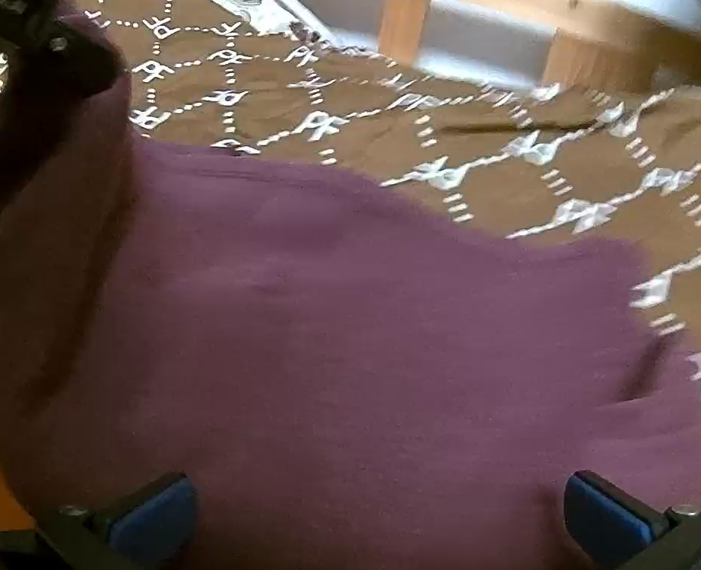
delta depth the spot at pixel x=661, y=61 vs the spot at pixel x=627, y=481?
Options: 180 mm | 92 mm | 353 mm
353 mm
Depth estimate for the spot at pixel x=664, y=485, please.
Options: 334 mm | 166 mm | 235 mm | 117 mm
166 mm
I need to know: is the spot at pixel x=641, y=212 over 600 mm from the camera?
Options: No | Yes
No
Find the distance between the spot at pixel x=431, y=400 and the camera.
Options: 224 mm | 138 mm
224 mm
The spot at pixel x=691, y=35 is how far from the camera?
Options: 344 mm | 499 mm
499 mm
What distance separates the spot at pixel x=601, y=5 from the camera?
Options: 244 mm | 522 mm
522 mm
